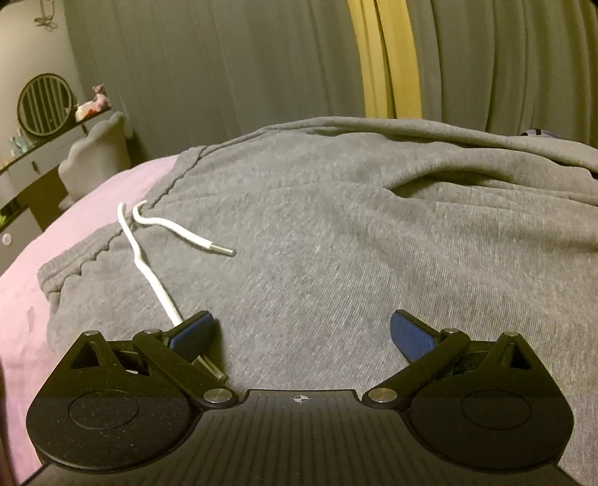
Give an estimate of the distance between pixel (354,68) and pixel (369,111). Report lengths in metres. A rough figure will do. Answer in JSON. -> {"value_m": 0.19}
What's the camera's distance to pixel (354,68), in metres? A rough figure will do. Answer in JSON. -> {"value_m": 0.91}
Depth estimate for pixel (271,80), please. Report lengths in metres. A rough figure will do. Answer in JSON. -> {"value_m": 1.03}
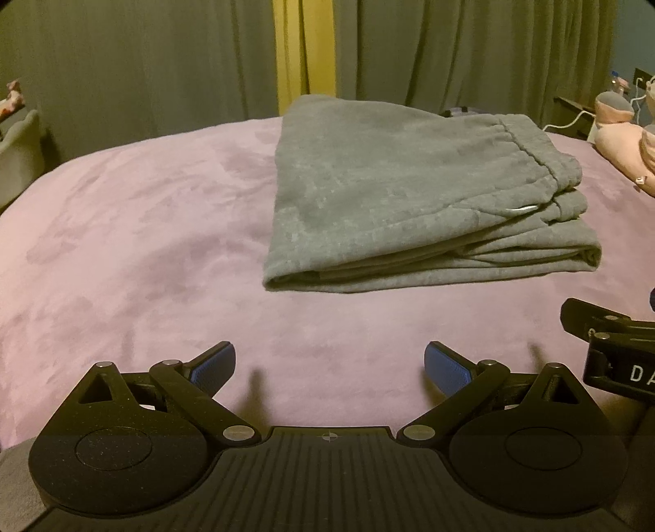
Give an estimate of the distance between pixel (312,356) and pixel (360,179). Report lengths in metres. A rough figure will do. Answer in JSON. -> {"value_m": 0.15}
What's the camera's distance to pixel (360,179), in metres? A rough figure will do. Answer in JSON. -> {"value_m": 0.25}
Depth estimate for pixel (412,56), please. Report lengths in metres. A rough figure will do. Answer in JSON. -> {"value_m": 1.00}
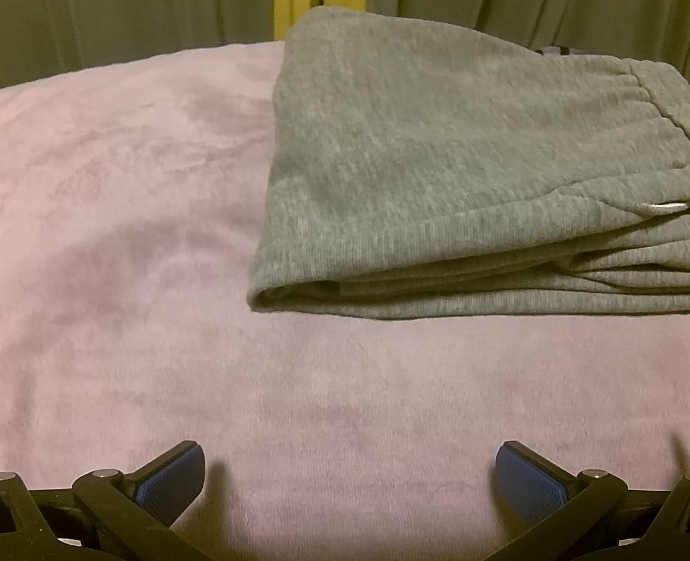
Give an estimate of the distance between pixel (329,398) and pixel (604,459). Report lengths in metres. A rough figure will do. Answer in JSON. -> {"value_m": 0.13}
What's the camera's distance to pixel (363,501), in metres? A rough figure will do. Answer in JSON. -> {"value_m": 0.17}
Depth estimate for pixel (407,236), please. Report lengths in metres. A rough figure will do. Answer in JSON. -> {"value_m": 0.21}
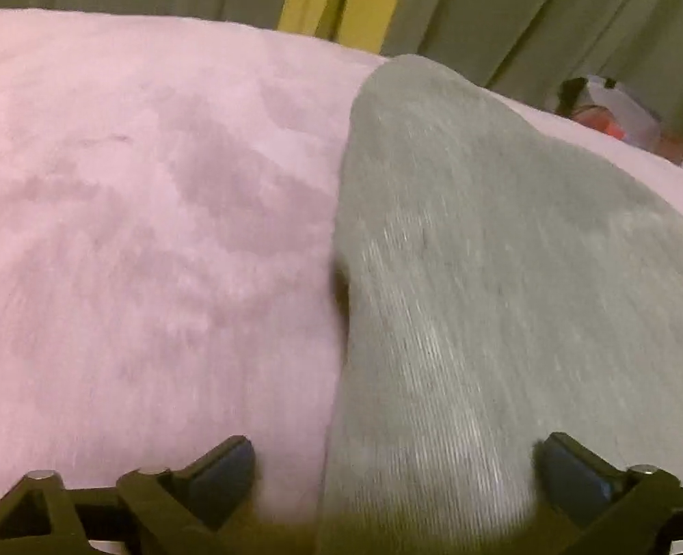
Give an estimate of the distance between pixel (662,385) and pixel (48,359). Report lengths in metres. A rough figure will do. Answer in JSON. -> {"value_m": 0.26}
What's the camera's distance to pixel (155,244), in metres? A rough figure will do. Answer in JSON. -> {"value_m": 0.24}
Depth estimate for pixel (48,359), please. Report lengths in metres. A rough figure will do. Answer in JSON. -> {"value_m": 0.19}
